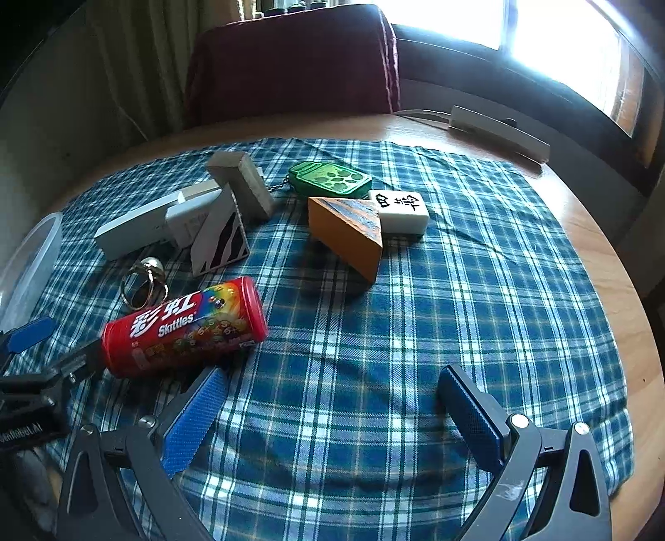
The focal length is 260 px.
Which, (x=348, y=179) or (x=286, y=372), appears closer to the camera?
(x=286, y=372)

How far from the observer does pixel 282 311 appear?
5.25 inches

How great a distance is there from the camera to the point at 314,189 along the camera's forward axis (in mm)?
169

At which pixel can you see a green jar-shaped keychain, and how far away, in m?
(331, 179), 0.172 m

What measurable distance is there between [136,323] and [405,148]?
1.019 ft

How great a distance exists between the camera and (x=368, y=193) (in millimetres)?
166

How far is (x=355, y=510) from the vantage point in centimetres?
7.6

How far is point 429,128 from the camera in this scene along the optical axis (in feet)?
1.09

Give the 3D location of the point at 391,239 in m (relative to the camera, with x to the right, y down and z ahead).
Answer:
(0.039, -0.035, 0.165)

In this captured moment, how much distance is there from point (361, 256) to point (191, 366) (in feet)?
0.35

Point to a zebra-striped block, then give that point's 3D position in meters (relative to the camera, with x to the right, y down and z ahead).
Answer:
(220,237), at (-0.066, -0.032, 0.137)

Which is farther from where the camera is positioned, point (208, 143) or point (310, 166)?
point (208, 143)

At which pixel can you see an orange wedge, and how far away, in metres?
[345, 231], 0.136 metres

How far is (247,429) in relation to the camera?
0.10 m

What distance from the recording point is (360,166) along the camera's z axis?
0.23m

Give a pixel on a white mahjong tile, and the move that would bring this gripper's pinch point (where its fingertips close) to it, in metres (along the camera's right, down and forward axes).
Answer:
(401, 208), offset (0.043, -0.090, 0.027)

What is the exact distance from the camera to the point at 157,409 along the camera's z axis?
97 mm

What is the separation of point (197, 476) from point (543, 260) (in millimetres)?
269

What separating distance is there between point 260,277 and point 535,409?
176 millimetres

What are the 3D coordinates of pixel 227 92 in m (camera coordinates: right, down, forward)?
(-0.230, -0.430, 0.388)

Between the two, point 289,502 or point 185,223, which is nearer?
point 289,502
